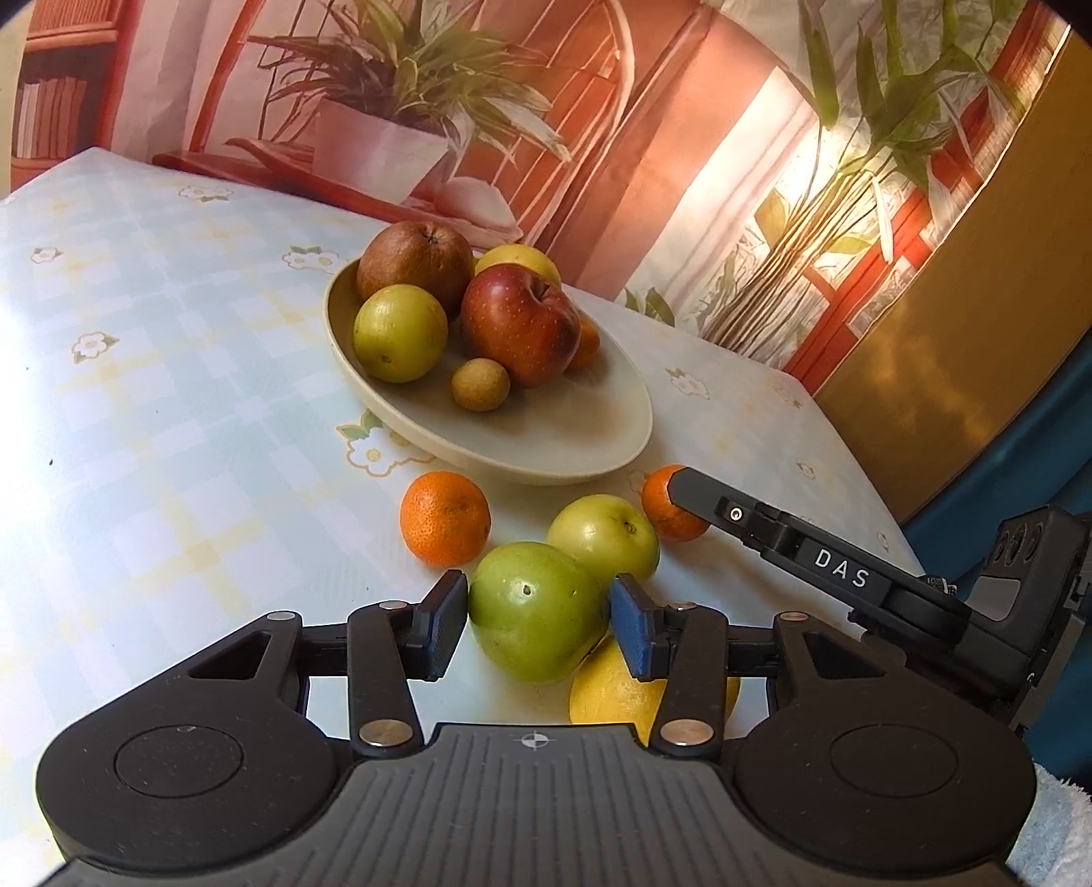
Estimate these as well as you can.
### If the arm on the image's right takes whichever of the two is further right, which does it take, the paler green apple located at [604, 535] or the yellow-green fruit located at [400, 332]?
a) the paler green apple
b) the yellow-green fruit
a

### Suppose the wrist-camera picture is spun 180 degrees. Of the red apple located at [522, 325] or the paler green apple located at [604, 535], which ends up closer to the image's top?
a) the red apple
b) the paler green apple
b

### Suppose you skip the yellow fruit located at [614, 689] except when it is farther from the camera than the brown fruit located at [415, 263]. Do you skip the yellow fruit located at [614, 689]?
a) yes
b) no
a

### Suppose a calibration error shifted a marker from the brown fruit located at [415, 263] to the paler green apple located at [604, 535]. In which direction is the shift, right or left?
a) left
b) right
b

